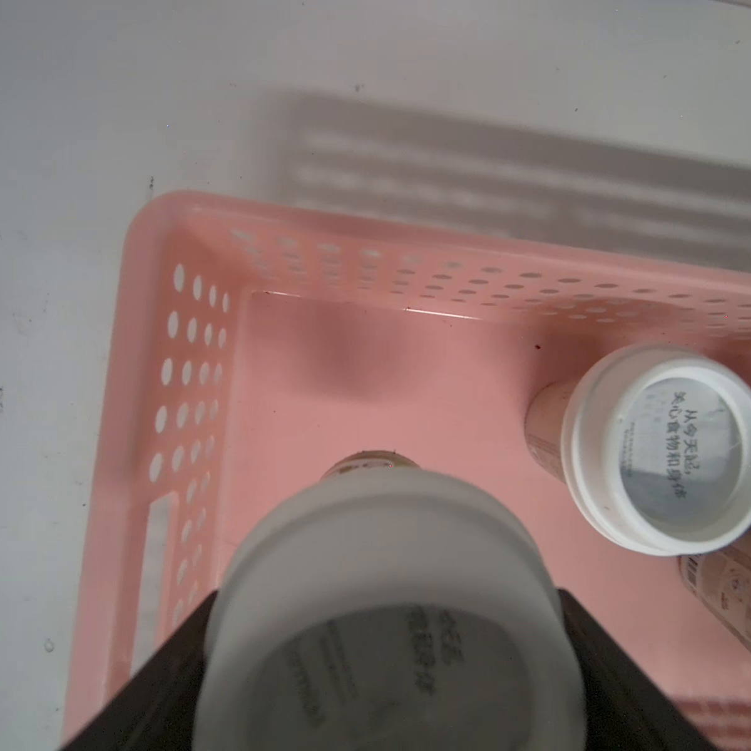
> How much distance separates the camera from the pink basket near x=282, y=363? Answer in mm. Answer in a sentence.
Along the camera's viewing axis, the pink basket near x=282, y=363 is 208mm out.
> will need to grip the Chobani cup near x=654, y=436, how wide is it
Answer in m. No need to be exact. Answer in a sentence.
The real-world width of the Chobani cup near x=654, y=436 is close to 0.07m.
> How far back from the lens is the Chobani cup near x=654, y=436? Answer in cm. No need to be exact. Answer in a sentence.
The Chobani cup near x=654, y=436 lies at roughly 15cm from the camera.
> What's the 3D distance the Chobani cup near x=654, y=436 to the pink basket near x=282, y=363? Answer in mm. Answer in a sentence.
The 3D distance between the Chobani cup near x=654, y=436 and the pink basket near x=282, y=363 comes to 160mm.
